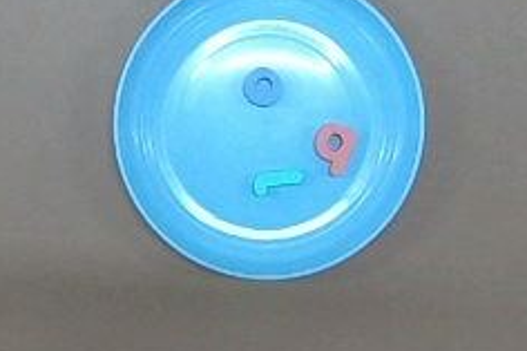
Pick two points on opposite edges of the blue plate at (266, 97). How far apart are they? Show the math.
Actual size: about 19.7 cm
Edges: (115, 124), (423, 124)
Size in pixels = 423 - 115 = 308 px
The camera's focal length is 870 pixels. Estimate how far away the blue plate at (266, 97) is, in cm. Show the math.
Distance = focal length * actual size / size in pixels = 870 * 19.7 / 308 = 55.6 cm
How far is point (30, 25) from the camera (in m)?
0.56
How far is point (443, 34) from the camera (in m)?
0.57
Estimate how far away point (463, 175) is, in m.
0.58
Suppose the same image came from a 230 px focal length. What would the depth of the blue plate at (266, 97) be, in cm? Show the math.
Distance = focal length * actual size / size in pixels = 230 * 19.7 / 308 = 14.7 cm
